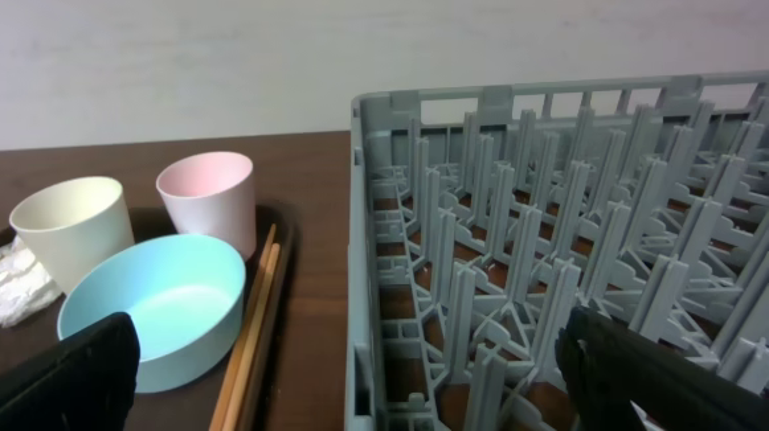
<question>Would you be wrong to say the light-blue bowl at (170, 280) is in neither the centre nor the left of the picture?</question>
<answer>yes</answer>
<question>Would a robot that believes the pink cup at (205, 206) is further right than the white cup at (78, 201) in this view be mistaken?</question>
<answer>no</answer>
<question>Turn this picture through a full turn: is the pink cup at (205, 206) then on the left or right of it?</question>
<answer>left</answer>
